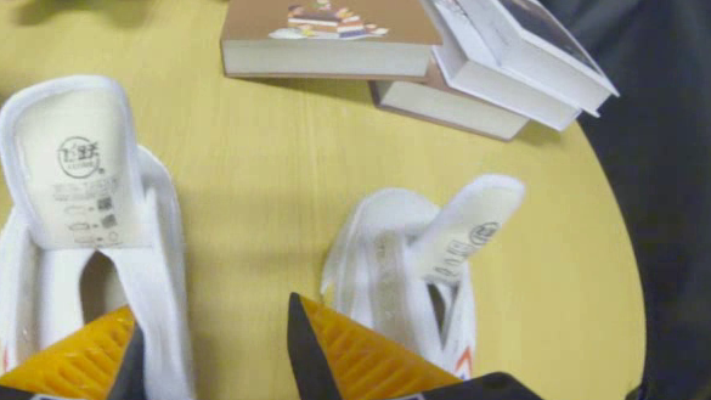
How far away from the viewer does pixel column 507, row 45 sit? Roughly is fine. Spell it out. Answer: Thirty-three centimetres.
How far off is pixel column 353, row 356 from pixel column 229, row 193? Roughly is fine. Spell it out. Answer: Seventeen centimetres.
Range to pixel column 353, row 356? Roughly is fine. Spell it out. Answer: Eleven centimetres.
